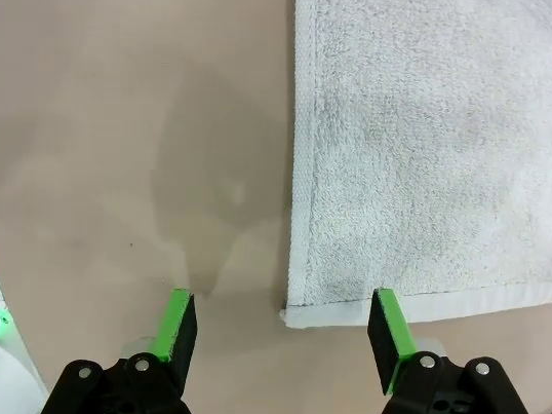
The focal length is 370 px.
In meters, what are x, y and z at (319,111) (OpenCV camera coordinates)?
(0.016, -0.035, 0.132)

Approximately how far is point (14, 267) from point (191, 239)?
9.5cm

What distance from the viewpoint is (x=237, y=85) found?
12.7 centimetres

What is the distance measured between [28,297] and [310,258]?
14.3 cm

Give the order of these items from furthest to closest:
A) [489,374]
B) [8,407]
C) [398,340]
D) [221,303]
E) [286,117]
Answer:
[8,407], [221,303], [286,117], [398,340], [489,374]

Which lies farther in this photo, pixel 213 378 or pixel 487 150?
pixel 213 378

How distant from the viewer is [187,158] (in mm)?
136

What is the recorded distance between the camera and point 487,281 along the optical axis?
6.59 inches

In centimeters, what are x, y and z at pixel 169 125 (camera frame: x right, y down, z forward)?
(-3.9, -3.0, 13.1)

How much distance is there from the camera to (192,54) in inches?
4.79

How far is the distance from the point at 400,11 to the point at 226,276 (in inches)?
5.02

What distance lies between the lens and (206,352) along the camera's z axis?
17.3 cm

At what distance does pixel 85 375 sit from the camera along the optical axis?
0.281ft

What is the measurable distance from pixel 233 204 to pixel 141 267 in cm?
5.1

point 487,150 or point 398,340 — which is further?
point 487,150

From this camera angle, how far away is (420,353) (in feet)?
0.32

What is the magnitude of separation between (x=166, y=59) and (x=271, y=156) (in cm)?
5.3

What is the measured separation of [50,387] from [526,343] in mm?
306

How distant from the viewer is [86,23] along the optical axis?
0.11 m

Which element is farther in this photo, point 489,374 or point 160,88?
point 160,88

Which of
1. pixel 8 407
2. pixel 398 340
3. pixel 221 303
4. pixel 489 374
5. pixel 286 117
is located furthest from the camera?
pixel 8 407

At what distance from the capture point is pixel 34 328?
0.539 feet

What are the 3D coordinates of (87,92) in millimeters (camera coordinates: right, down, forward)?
(-71, -43, 123)
